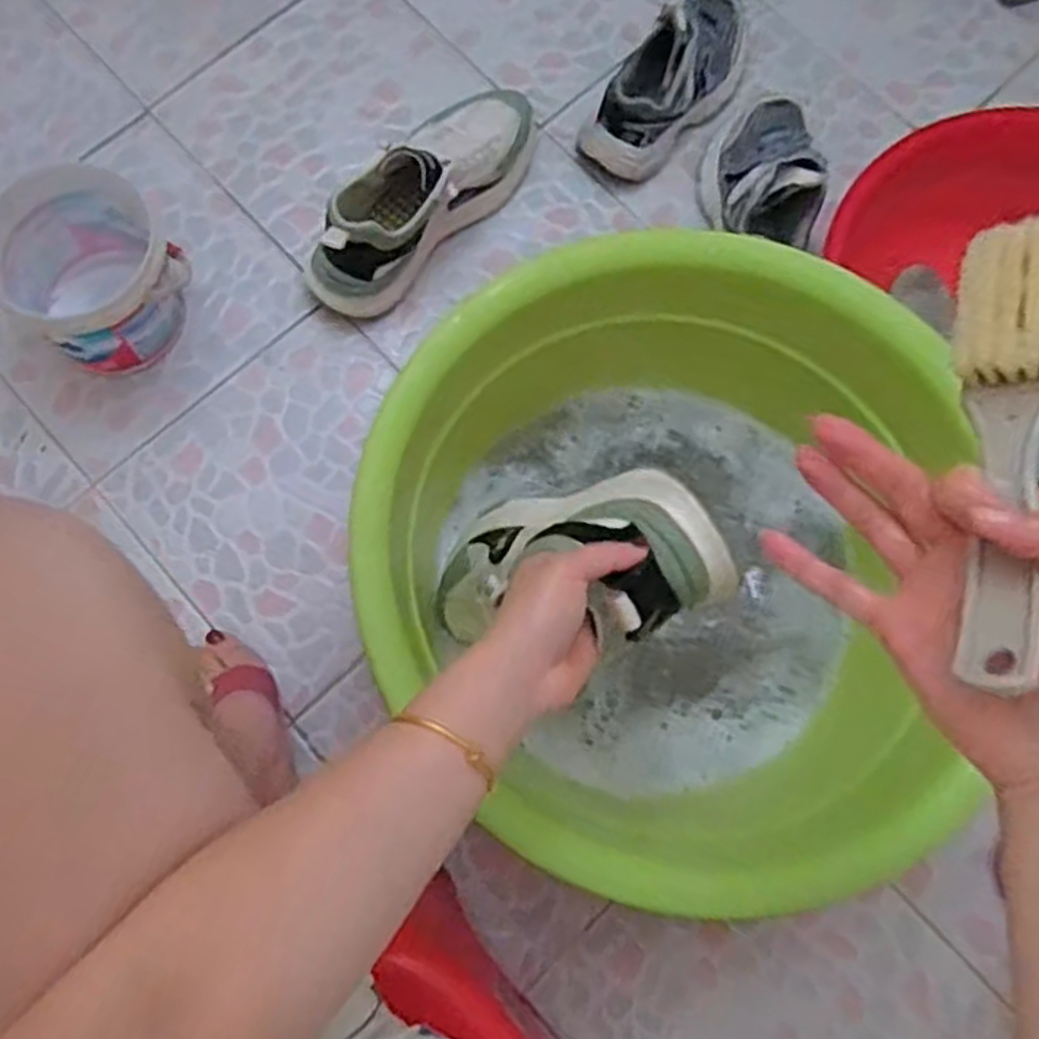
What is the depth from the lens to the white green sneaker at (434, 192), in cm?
83.4
